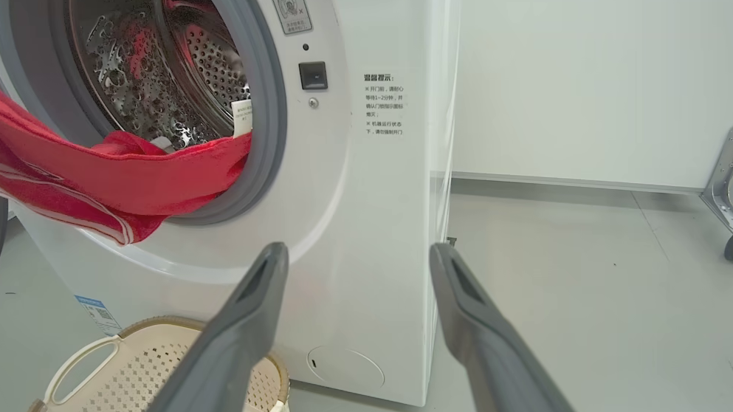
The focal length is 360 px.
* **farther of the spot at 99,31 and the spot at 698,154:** the spot at 698,154
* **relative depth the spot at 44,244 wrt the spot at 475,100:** -36.1 cm
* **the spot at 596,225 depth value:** 86.3 cm
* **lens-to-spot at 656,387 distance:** 50.9 cm
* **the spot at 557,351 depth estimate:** 57.6 cm
